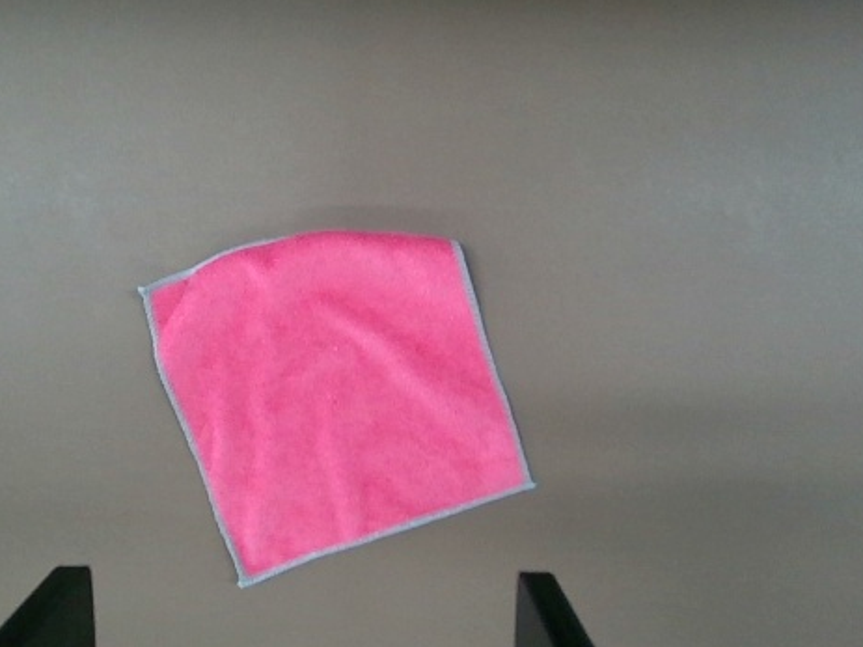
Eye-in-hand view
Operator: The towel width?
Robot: 9.1 inches
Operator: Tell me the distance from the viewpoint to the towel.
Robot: 20.8 inches
